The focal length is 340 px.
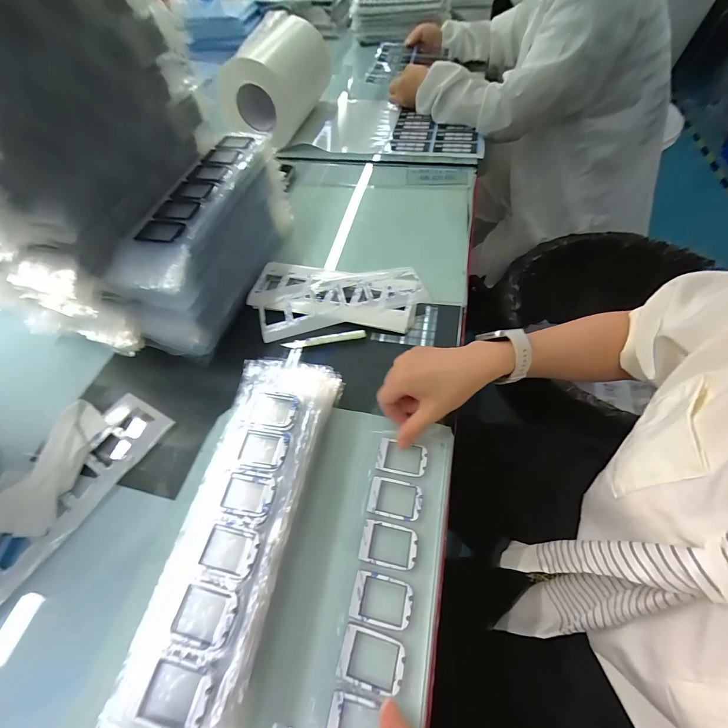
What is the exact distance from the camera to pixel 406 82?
82.8 centimetres

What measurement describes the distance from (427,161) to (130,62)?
0.503 metres

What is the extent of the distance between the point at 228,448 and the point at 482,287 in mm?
748

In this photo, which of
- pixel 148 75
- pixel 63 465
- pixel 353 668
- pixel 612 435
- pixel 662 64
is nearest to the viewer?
pixel 353 668

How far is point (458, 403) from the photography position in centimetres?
33.5

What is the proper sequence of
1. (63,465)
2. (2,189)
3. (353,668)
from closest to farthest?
(353,668), (2,189), (63,465)

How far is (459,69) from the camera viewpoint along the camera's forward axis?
79.7 cm

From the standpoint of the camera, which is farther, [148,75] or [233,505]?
[148,75]

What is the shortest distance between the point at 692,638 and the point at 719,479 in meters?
0.092

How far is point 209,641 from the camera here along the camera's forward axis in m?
0.238

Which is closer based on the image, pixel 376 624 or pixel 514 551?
pixel 376 624

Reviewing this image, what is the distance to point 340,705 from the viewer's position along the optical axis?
0.256 metres

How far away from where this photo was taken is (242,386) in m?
0.357

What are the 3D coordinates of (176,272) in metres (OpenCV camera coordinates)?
(-0.201, -0.098, 0.364)

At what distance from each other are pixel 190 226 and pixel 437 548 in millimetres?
424

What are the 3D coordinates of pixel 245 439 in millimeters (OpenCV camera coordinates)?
(-111, 70, 318)

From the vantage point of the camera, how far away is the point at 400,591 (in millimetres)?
294

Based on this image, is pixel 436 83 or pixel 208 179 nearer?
pixel 208 179

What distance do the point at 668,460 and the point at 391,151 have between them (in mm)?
719

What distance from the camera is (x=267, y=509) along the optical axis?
28.3 cm

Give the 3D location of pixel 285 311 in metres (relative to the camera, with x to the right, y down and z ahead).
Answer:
(-0.110, -0.073, 0.473)

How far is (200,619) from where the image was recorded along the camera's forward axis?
0.805 ft

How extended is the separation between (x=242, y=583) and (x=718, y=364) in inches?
14.76
